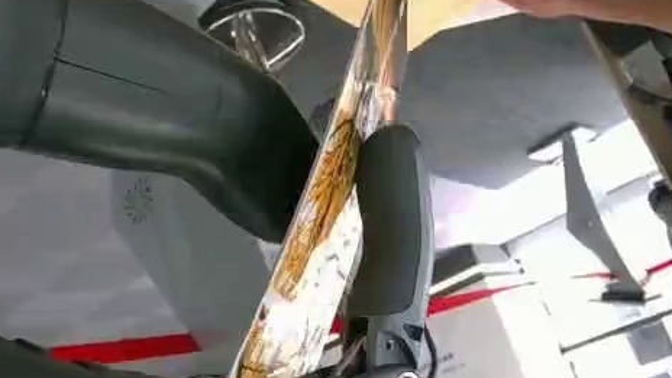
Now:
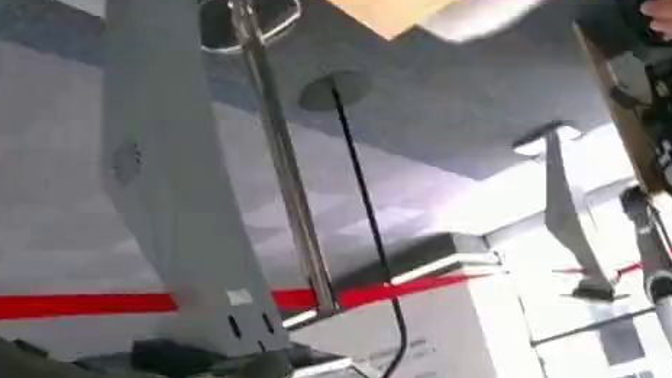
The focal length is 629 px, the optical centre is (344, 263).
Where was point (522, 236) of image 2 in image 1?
[542, 242]
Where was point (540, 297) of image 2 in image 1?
[567, 303]
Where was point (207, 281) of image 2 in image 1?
[229, 318]
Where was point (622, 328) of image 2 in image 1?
[650, 326]
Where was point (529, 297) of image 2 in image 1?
[554, 303]
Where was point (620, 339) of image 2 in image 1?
[649, 338]
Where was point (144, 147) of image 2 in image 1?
[155, 183]
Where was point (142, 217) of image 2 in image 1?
[158, 256]
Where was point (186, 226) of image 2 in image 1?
[203, 262]
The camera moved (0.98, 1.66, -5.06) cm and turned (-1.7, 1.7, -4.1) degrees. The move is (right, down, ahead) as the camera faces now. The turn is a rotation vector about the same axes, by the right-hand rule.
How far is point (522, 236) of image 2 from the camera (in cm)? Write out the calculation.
Match in image 1: (542, 242)
Lens distortion: small
Without the rotation = (542, 242) rotated by (1.7, -1.7, 4.1) degrees = (524, 237)
Shift in x = 524 - 522 = 2 px, too small to triangulate
Depth ~ 584.0 cm
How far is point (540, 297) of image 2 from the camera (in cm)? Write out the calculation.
Match in image 1: (567, 303)
Lens distortion: small
Without the rotation = (567, 303) rotated by (1.7, -1.7, 4.1) degrees = (543, 299)
Shift in x = 543 - 540 = 3 px, too small to triangulate
Depth ~ 607.1 cm
